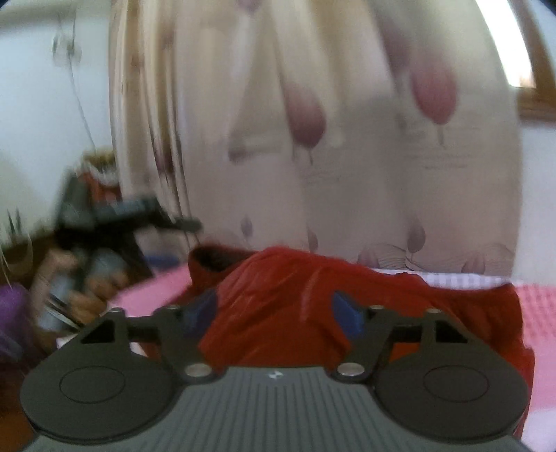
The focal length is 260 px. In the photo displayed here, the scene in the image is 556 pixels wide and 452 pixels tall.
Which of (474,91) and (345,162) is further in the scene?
(345,162)

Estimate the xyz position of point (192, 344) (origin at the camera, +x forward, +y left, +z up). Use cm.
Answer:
(6.8, 2.6, -3.1)

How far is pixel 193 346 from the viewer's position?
0.218 ft

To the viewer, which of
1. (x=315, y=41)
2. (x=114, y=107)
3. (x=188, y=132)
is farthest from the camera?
(x=114, y=107)

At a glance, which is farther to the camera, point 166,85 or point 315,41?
point 166,85

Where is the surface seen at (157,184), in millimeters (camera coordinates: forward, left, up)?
(960, 500, 217)

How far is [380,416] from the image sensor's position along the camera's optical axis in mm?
41

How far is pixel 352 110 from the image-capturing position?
1.541 ft

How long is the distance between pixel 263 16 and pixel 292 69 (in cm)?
21.1

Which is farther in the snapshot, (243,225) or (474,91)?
(243,225)

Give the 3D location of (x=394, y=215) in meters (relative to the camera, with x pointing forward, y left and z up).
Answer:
(0.496, -0.232, 0.047)

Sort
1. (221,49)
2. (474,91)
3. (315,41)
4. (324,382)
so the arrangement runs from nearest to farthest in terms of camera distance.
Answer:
1. (324,382)
2. (474,91)
3. (315,41)
4. (221,49)

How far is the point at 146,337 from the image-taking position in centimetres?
7.7

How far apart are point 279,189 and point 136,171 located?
0.71 m

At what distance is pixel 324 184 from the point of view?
565mm

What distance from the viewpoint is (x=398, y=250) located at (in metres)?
0.52

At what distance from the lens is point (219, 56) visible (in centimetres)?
62.2

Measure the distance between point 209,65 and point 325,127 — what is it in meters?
0.45

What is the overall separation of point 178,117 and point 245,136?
1.018ft

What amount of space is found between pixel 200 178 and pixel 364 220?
530 mm

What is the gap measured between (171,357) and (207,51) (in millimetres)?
863

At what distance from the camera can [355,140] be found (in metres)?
0.49

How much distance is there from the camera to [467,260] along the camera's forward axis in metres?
0.42
